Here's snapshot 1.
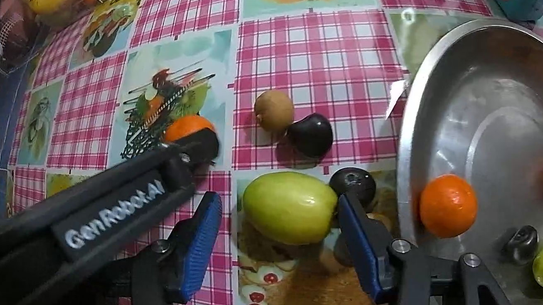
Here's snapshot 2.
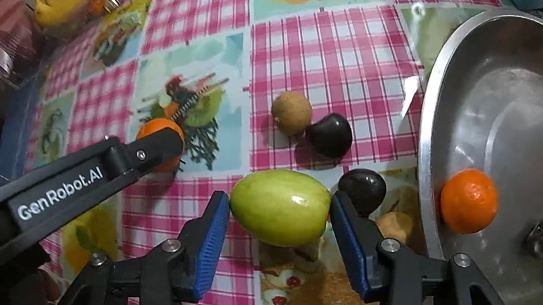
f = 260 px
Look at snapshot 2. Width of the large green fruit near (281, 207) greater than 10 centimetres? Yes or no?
No
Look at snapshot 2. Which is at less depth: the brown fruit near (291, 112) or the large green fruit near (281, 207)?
The large green fruit is nearer the lens.
